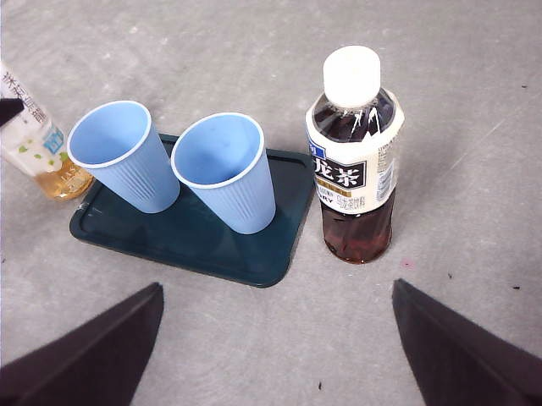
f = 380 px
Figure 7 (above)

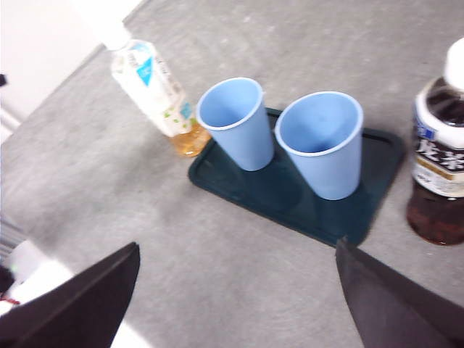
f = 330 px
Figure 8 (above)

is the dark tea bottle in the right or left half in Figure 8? right
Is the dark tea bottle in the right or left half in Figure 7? right
